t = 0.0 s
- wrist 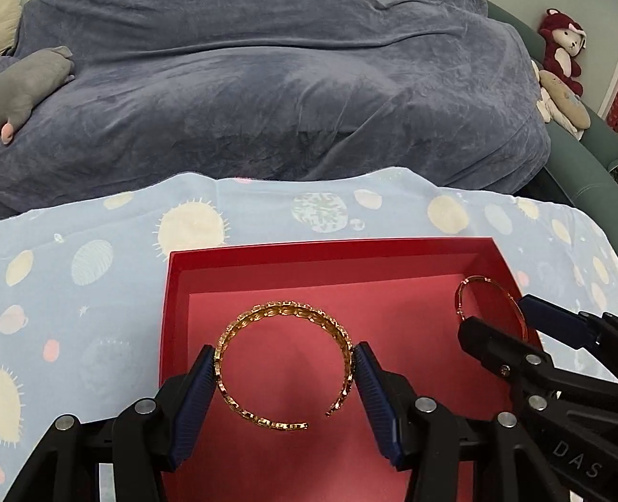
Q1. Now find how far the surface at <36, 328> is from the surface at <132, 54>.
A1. 99.3 centimeters

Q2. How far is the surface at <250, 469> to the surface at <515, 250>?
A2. 33.7 centimeters

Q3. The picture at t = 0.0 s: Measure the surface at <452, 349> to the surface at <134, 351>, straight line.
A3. 23.0 centimeters

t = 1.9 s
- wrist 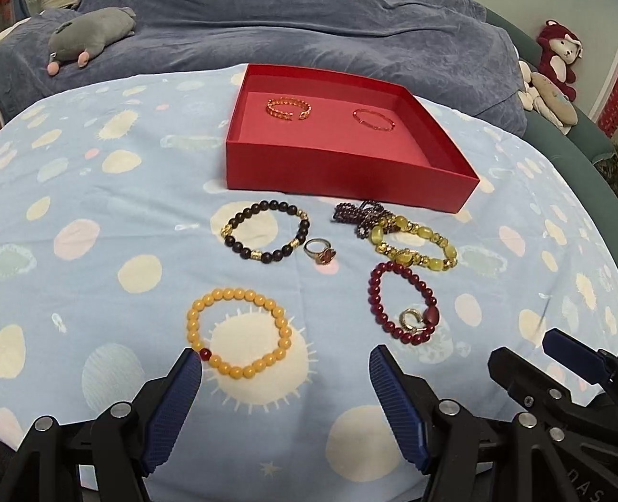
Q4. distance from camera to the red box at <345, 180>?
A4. 24.7 centimeters

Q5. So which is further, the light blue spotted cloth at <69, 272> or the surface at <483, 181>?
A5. the surface at <483, 181>

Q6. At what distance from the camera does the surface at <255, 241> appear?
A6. 21.8 centimeters

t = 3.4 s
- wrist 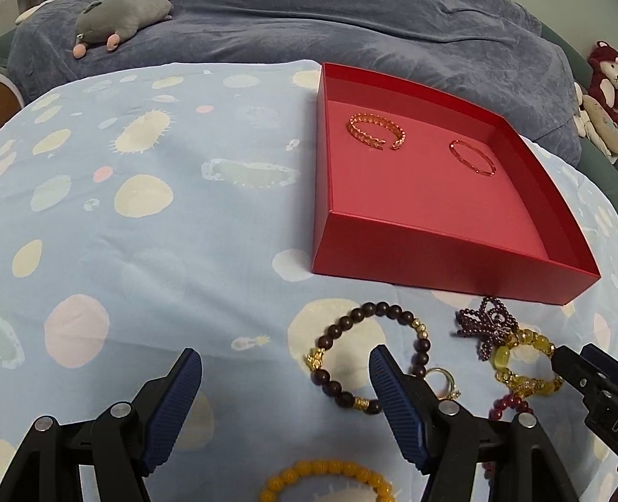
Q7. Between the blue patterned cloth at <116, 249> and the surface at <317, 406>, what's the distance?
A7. 14.9 centimeters

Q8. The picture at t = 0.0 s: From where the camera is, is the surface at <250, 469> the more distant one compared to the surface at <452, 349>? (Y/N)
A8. N

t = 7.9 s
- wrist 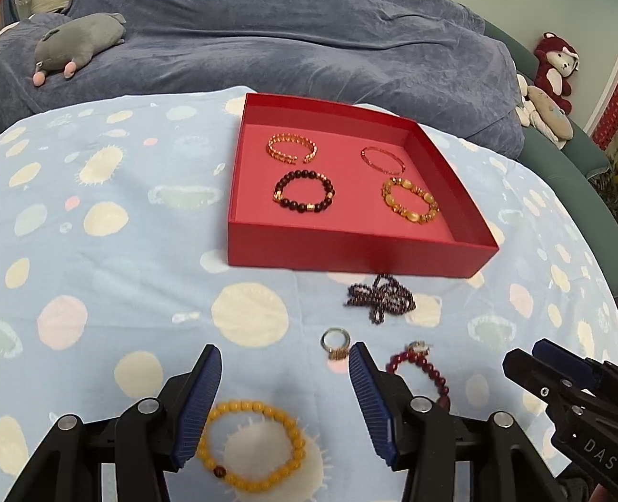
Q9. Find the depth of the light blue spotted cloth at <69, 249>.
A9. 19.3 centimeters

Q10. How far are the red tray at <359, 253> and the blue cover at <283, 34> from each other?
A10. 114.2 centimeters

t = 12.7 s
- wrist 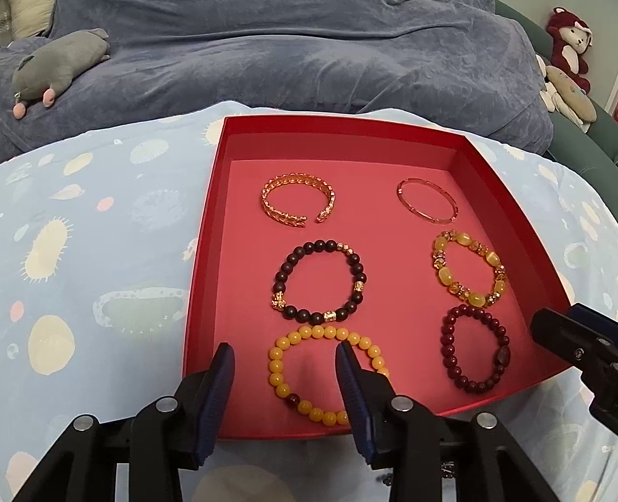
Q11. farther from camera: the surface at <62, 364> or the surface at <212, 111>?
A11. the surface at <212, 111>

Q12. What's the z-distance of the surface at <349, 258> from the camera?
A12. 19.9 centimeters

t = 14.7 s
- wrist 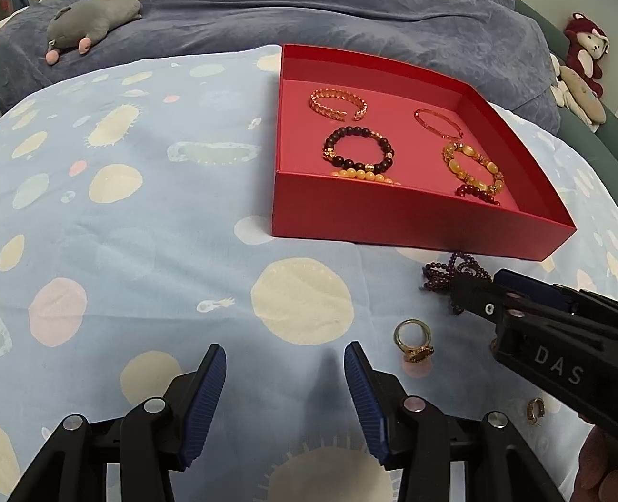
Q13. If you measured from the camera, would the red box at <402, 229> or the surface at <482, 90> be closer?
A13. the red box at <402, 229>

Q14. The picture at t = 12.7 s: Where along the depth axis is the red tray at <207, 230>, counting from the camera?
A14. 15.7 centimeters

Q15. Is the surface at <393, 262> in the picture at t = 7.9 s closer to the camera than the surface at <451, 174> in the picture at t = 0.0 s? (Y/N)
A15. Y

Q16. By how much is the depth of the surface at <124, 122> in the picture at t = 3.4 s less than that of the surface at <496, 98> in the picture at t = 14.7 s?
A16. 53.0 centimeters

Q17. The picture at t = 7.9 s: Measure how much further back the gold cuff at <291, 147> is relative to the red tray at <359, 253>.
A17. 12.3 centimeters

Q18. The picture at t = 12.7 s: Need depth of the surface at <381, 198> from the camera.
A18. 25.0 centimeters

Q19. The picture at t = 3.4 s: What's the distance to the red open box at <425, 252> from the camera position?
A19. 14.3 centimeters

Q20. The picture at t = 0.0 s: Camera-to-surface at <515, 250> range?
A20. 28.0 centimeters

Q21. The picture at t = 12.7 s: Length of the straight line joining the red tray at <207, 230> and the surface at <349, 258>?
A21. 9.6 centimeters

